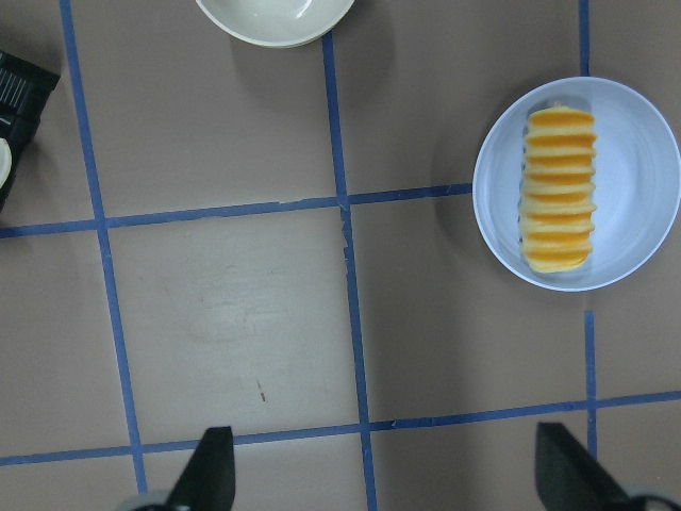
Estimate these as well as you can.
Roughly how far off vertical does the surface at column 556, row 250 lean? Roughly 73 degrees
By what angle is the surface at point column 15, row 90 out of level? Roughly 17 degrees
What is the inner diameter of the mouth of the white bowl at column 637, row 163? Roughly 7.4 inches
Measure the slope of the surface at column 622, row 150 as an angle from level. Roughly 7 degrees
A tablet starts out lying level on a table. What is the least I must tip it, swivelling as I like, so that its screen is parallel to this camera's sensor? Roughly 8 degrees
